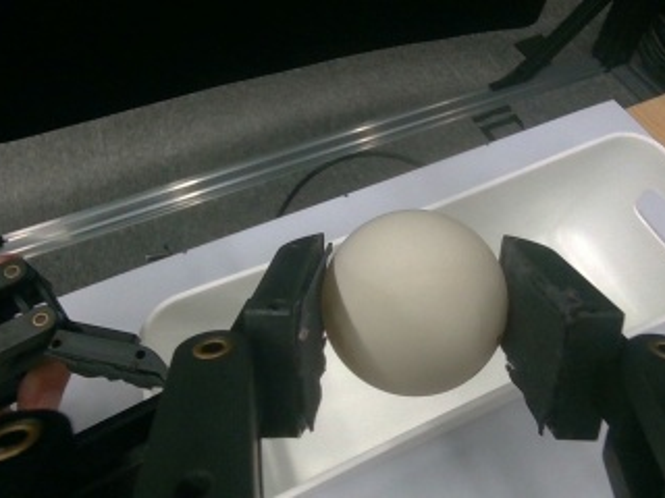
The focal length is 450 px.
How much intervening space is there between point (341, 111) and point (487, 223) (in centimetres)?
117.9

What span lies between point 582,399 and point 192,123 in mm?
1476

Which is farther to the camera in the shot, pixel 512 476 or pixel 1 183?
pixel 1 183

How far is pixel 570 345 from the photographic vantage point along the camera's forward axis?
69 mm

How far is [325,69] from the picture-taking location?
1.461 metres

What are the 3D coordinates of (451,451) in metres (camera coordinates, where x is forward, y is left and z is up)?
(0.252, -0.068, -0.115)

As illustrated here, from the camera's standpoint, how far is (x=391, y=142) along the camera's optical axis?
1317 mm

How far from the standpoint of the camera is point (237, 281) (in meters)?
0.216

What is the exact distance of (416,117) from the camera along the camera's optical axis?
130.2 cm

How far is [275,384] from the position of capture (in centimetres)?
7.6

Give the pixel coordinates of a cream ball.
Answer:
(412, 301)

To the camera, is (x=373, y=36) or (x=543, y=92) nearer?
(x=373, y=36)

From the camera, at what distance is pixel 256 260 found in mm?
328

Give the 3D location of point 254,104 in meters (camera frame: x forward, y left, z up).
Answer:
(1.422, 0.239, 0.448)

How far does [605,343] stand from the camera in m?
0.068

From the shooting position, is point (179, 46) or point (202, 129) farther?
point (202, 129)

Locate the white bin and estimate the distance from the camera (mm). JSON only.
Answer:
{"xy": [591, 196], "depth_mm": 272}

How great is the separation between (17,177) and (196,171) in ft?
1.735

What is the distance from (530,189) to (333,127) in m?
1.148
